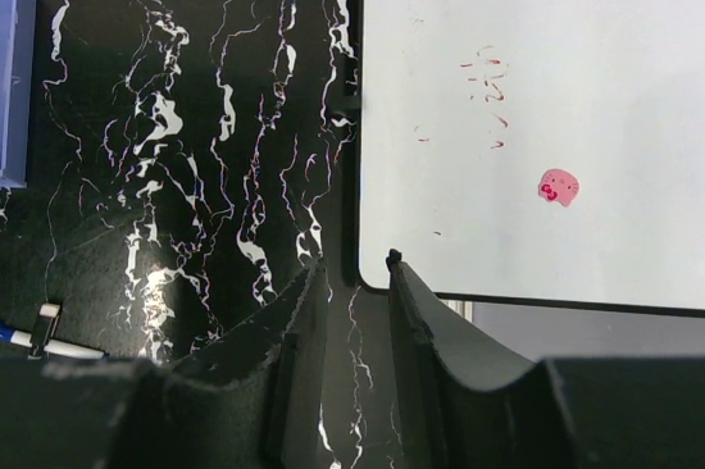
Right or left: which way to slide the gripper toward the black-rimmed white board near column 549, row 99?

Right.

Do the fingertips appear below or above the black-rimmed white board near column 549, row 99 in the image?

Below.

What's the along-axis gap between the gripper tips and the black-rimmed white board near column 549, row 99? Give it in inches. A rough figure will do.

Approximately 9 in.

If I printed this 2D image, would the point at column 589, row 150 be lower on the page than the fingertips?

No.

